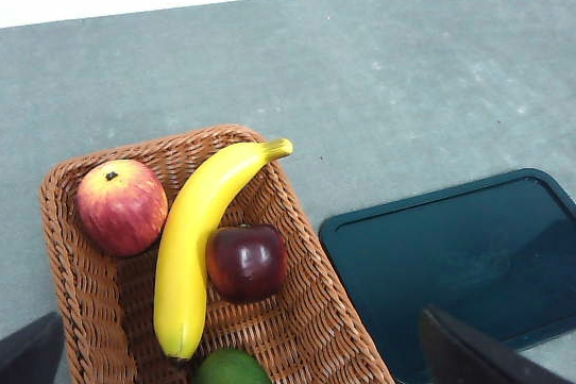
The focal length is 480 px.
> Splitting the image with a vertical line between the dark purple-brown fruit at (247,262) and the red apple, is the dark purple-brown fruit at (247,262) in the left or right part?
A) right B) left
A
> If this picture were rotated 180 degrees, would the red apple end up to the right or left of the dark purple-brown fruit at (247,262)?
A) left B) right
B
